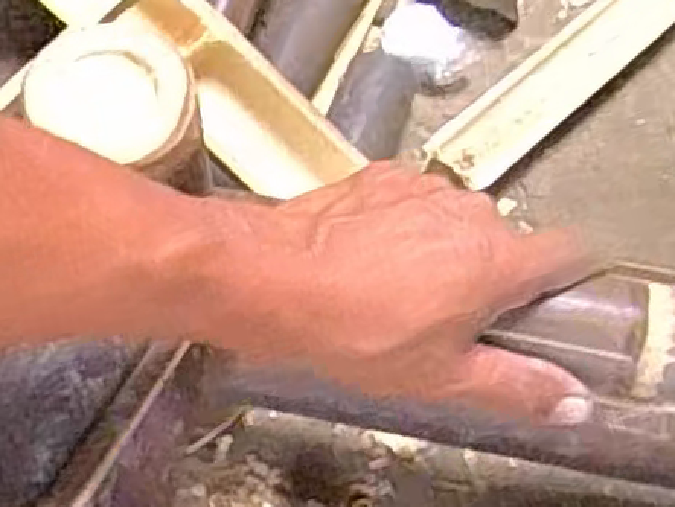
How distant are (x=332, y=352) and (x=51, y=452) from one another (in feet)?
0.381

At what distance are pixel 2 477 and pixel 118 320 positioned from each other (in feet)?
0.331

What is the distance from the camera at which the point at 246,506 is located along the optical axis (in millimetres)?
807

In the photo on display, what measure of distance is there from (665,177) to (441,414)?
1.124ft

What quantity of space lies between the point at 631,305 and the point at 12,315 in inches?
9.91

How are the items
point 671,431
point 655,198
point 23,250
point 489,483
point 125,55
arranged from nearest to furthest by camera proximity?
point 23,250 < point 125,55 < point 671,431 < point 489,483 < point 655,198

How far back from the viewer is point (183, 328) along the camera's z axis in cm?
35.6

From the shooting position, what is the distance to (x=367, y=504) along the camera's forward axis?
2.640 feet

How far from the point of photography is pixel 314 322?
370mm

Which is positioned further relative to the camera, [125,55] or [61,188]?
[125,55]

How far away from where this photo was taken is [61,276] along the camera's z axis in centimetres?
30.5

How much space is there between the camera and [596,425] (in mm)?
704

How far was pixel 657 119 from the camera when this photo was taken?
0.931 meters

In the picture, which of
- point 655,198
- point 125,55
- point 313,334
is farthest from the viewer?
point 655,198

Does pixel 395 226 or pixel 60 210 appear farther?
pixel 395 226

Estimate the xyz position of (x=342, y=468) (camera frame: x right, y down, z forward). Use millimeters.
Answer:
(3, 170, 813)

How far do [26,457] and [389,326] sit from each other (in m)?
0.149

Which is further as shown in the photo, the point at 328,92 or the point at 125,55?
the point at 328,92

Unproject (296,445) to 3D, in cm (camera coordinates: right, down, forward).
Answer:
(-3.3, 15.3, 82.0)

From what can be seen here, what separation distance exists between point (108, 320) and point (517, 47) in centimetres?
70.5

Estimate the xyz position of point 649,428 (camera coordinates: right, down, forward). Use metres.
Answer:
(0.211, 0.119, 0.702)

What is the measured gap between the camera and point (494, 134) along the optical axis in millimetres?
915

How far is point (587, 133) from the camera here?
923mm
